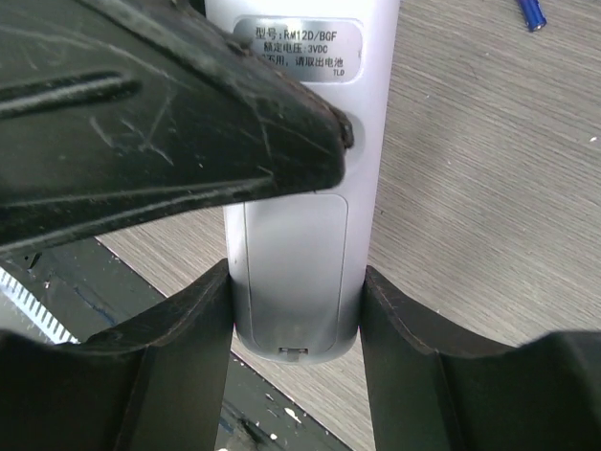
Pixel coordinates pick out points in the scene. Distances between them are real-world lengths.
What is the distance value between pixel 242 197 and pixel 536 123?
265 mm

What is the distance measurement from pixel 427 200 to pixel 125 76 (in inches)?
10.04

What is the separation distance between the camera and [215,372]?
4.15 inches

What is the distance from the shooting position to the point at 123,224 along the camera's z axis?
7.0 centimetres

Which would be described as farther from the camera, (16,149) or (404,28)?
(404,28)

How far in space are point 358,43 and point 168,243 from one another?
1.041 ft

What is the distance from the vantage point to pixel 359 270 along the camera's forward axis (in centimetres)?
11.3

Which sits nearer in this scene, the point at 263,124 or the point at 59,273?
the point at 263,124

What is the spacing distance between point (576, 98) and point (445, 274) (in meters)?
0.148

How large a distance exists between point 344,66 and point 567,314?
0.259 m

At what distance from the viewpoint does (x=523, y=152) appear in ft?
0.849

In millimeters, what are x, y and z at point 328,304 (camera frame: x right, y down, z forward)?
(9, 24, 115)

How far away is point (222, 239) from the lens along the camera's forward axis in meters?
0.340

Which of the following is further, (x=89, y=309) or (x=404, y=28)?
(x=89, y=309)

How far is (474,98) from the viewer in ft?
0.885

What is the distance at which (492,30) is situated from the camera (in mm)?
265

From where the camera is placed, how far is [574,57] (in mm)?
249

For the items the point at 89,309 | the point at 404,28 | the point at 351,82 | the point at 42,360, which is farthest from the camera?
the point at 89,309

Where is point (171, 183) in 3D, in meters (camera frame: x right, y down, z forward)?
(-0.023, -0.007, 0.067)

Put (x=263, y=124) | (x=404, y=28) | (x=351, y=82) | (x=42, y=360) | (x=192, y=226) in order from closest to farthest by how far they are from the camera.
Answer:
1. (x=42, y=360)
2. (x=263, y=124)
3. (x=351, y=82)
4. (x=404, y=28)
5. (x=192, y=226)

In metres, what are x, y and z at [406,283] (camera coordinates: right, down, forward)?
(0.081, 0.045, 0.286)

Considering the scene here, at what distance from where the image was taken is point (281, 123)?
0.061m

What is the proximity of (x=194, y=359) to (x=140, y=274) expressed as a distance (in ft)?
1.040
